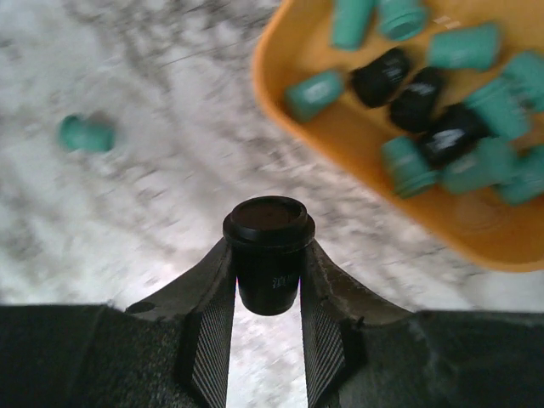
**If you measured from the camera, how much farther would the spot at pixel (245, 165) be than the spot at pixel (202, 276)?
A: 38.9 centimeters
B: 11.4 centimeters
C: 21.1 centimeters**
C

**If you measured from the camera, how much farther would the spot at pixel (86, 77) be than the spot at pixel (300, 253)?
A: 2.8 centimeters
B: 5.6 centimeters
C: 11.0 centimeters
D: 21.9 centimeters**
D

**If you measured from the camera, how much farther would the spot at pixel (194, 74) be than the spot at pixel (464, 92)?
A: 44.5 centimeters
B: 5.5 centimeters
C: 11.0 centimeters
D: 22.1 centimeters**
B

